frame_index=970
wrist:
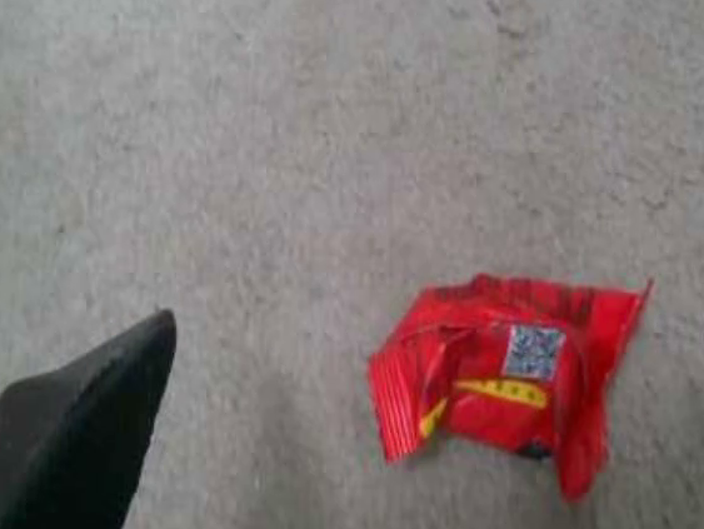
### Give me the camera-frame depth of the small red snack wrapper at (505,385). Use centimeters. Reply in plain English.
The distance from the camera to the small red snack wrapper at (505,385) is 13.9 cm.

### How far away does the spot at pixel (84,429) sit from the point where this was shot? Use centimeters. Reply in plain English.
The spot at pixel (84,429) sits 8.9 cm from the camera.

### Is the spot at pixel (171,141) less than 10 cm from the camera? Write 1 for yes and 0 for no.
0

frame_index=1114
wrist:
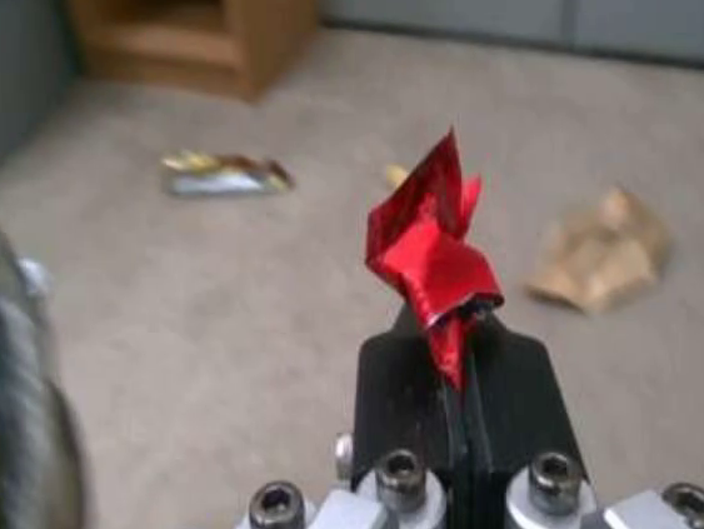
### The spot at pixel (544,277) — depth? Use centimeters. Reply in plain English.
Looking through the camera, the spot at pixel (544,277) is about 79.4 cm away.

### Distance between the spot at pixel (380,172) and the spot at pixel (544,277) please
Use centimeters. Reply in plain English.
A straight line from the spot at pixel (380,172) to the spot at pixel (544,277) would be 33.5 cm long.

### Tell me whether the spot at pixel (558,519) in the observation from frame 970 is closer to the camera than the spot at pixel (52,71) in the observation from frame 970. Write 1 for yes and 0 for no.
1

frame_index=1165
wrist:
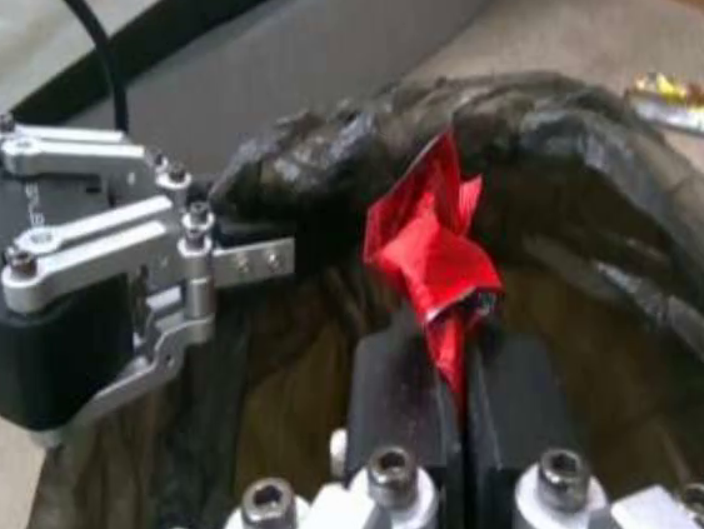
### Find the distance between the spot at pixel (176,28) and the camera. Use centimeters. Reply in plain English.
In camera coordinates, the spot at pixel (176,28) has a depth of 90.1 cm.

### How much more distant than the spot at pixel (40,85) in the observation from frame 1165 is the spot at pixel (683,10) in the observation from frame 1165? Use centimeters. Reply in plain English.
Measured from the camera, the spot at pixel (683,10) in the observation from frame 1165 sits behind the spot at pixel (40,85) in the observation from frame 1165 by 21.6 cm.

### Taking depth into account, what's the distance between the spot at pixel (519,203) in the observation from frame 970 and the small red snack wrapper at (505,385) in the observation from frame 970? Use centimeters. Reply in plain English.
A straight line from the spot at pixel (519,203) in the observation from frame 970 to the small red snack wrapper at (505,385) in the observation from frame 970 would be 4.6 cm long.

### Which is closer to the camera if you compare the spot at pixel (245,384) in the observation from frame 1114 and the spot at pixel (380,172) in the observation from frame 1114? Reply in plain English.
Looking at the spot at pixel (245,384) in the observation from frame 1114 and the spot at pixel (380,172) in the observation from frame 1114, what sits nearer the lens is the spot at pixel (245,384) in the observation from frame 1114.

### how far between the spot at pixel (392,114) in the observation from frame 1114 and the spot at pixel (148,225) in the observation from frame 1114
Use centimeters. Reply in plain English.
The spot at pixel (392,114) in the observation from frame 1114 and the spot at pixel (148,225) in the observation from frame 1114 are 45.9 cm apart.

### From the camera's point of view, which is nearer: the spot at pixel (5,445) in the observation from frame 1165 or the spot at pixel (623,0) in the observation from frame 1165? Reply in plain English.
Comparing the spot at pixel (5,445) in the observation from frame 1165 with the spot at pixel (623,0) in the observation from frame 1165, the nearer to the camera is the spot at pixel (5,445) in the observation from frame 1165.

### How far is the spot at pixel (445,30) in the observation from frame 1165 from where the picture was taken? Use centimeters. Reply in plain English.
From where the picture was taken, the spot at pixel (445,30) in the observation from frame 1165 is about 113.3 cm away.

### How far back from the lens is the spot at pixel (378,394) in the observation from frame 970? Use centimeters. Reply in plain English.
The spot at pixel (378,394) in the observation from frame 970 appears at a camera distance of 13.7 cm.

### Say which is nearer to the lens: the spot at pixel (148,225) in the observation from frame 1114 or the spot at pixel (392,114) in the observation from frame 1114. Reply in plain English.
Between the spot at pixel (148,225) in the observation from frame 1114 and the spot at pixel (392,114) in the observation from frame 1114, the lens is nearest to the spot at pixel (148,225) in the observation from frame 1114.

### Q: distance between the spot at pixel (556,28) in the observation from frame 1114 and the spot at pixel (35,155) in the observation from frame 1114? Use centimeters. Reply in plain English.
The vector from the spot at pixel (556,28) in the observation from frame 1114 to the spot at pixel (35,155) in the observation from frame 1114 has a length of 101.9 cm.

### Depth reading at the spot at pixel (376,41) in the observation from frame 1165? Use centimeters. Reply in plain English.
From the lens, the spot at pixel (376,41) in the observation from frame 1165 is about 104.9 cm away.

